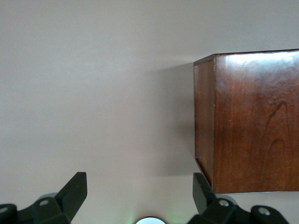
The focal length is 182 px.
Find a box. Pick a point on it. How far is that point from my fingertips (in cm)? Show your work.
Where the fingertips would meet: pixel (139, 182), depth ~ 16.4 cm
Box: pixel (252, 121), depth ~ 41.9 cm
Forward = object depth - fingertip depth = 41.9 - 16.4 = 25.5 cm
Right of the fingertips ~ 24.8 cm
Down from the fingertips ~ -4.5 cm
Distance = sqrt(forward**2 + right**2 + down**2) = sqrt(25.5**2 + 24.8**2 + (-4.5)**2) = 35.9 cm
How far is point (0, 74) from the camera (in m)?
0.618
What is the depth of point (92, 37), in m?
0.591
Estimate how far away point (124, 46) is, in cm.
59.5
